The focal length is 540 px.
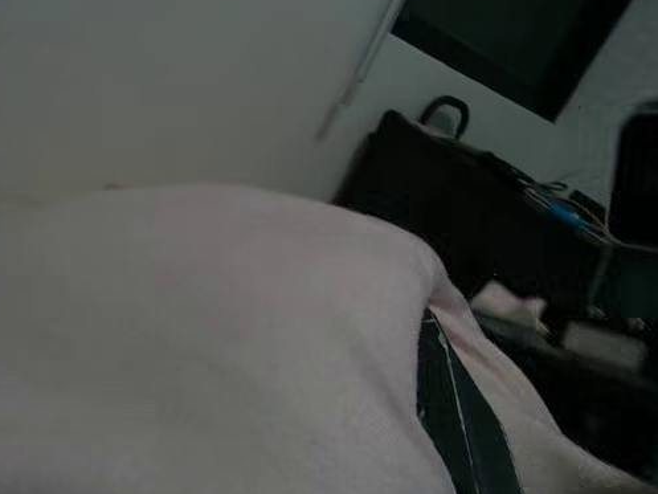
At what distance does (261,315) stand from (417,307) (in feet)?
0.065

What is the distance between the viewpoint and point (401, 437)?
62 millimetres

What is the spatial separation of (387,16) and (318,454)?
113.3 centimetres

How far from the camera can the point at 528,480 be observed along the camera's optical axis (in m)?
0.084

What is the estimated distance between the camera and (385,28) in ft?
3.561

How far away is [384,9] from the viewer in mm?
1077

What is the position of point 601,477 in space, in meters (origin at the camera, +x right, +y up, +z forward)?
(0.039, -0.033, 0.076)

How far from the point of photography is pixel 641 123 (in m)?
0.143

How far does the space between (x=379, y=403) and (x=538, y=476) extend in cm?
3.8

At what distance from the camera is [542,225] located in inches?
36.46

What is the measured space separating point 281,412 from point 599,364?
0.082 metres

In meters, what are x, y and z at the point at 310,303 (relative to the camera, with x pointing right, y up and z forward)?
(-0.002, -0.007, 0.070)

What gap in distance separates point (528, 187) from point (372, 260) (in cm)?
98.6

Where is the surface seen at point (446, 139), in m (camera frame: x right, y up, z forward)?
(0.245, 0.223, 1.123)

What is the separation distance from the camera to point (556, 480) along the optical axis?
8.1 cm

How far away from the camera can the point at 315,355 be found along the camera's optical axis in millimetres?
60

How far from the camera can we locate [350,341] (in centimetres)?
6.3

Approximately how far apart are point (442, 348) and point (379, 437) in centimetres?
1.3
